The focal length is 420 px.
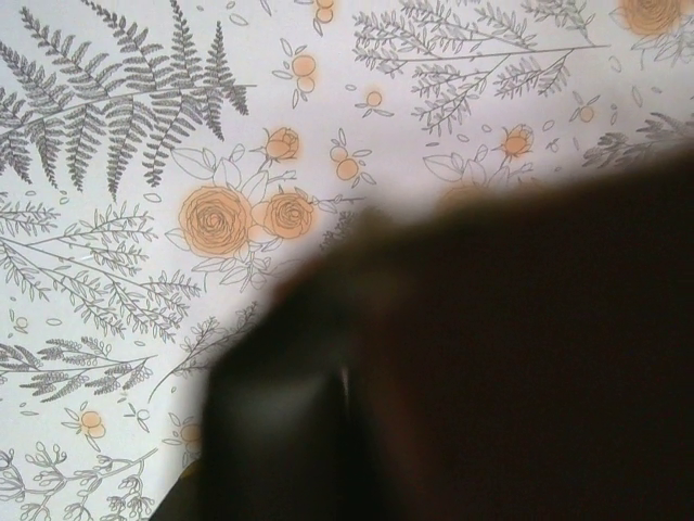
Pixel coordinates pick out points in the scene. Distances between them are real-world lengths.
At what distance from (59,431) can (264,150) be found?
0.203 m

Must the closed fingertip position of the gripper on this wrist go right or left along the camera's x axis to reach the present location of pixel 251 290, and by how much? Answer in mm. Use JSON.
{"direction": "left", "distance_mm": 60}

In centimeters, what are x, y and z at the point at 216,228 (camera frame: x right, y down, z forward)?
(-7.6, -1.9, 24.0)

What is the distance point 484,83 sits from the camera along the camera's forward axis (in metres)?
0.247

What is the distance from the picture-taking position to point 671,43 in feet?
0.846

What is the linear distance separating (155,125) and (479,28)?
0.191 meters

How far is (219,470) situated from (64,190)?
22.5 cm

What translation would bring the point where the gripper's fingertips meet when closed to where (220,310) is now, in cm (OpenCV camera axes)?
(-7.8, -0.5, 15.3)

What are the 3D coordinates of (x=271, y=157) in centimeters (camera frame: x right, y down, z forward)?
(-4.5, -5.8, 23.8)

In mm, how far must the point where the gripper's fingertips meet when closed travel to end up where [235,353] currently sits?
179

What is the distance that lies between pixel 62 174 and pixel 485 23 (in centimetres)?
25.1

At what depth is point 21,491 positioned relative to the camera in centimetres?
24.8

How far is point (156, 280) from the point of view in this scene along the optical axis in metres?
0.240

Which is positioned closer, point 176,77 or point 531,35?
point 176,77

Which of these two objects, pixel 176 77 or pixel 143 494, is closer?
pixel 176 77

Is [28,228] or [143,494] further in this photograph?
[143,494]

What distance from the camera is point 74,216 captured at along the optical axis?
0.230 m

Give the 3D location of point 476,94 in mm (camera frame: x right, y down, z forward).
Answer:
(74, -98, 248)

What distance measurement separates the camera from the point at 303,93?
0.773 feet

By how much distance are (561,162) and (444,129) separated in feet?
0.256

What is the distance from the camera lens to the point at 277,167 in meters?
0.240

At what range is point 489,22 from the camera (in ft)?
0.796

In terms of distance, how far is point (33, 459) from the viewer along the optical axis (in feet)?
0.807

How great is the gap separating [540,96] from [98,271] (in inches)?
10.93

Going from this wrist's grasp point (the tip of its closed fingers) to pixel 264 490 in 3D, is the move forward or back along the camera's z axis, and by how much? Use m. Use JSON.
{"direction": "back", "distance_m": 0.033}
